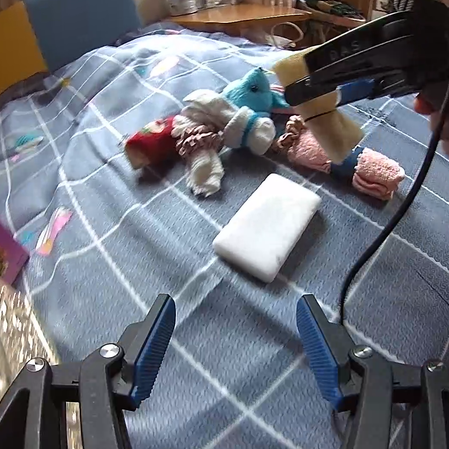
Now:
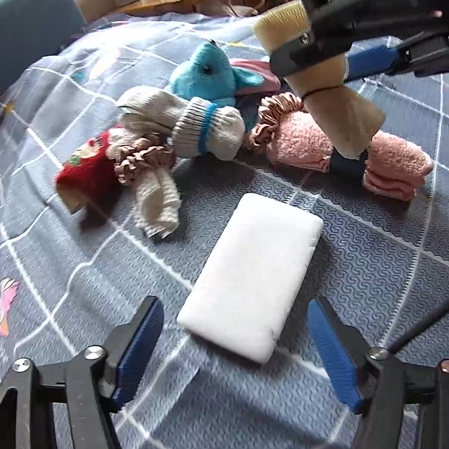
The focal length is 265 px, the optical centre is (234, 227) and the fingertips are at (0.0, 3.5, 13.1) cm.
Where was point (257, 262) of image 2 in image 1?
[274, 215]
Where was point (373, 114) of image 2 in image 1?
[354, 132]
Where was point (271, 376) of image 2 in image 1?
[273, 293]
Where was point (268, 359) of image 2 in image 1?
[272, 279]
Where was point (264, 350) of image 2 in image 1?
[270, 272]
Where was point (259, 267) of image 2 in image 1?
[274, 218]
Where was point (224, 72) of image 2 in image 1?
[265, 93]
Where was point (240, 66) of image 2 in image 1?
[277, 90]
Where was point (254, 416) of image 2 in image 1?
[257, 319]
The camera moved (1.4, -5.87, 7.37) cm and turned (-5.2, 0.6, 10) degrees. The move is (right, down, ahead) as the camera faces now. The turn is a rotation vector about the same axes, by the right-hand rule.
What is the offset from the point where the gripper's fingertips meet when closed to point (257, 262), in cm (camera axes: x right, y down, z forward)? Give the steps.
Same point in image 1: (274, 215)
Lens distortion: small
Corrected for the turn = (274, 215) rotated by (5.2, -0.6, -10) degrees = (267, 184)
Parallax in y = 184 - 262 = -78 px
Pixels from centre = 184 - 227 = -43 px
Depth = (focal length * move down - pixels from centre * move ahead) / parallax = (265 * (-5.87) - (-43) * 7.37) / (-78) = (-1555.55 - (-316.91)) / (-78) = -1238.64 / (-78) = 15.9 cm
Right of the camera = (x - centre x) * depth / focal length = (257 - 234) * 15.9 / 265 = 1.4 cm
Down from the camera = (y - centre y) * depth / focal length = (262 - 227) * 15.9 / 265 = 2.1 cm
From the fingertips = (right, down, depth) - fingertips = (1.4, 2.1, 15.9) - (0.0, 3.5, 13.1) = (1.4, -1.4, 2.8) cm
Between the fingers? no
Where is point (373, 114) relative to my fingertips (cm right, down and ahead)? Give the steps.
Same point in image 1: (354, 132)
Lens distortion: too large to triangulate
Depth: about 14.0 cm
Right of the camera: about 8.8 cm
Down from the camera: about -7.1 cm
From the fingertips = (right, down, depth) - fingertips = (8.8, -7.1, 14.0) - (0.0, 3.5, 13.1) = (8.8, -10.6, 0.9) cm
Between the fingers? no
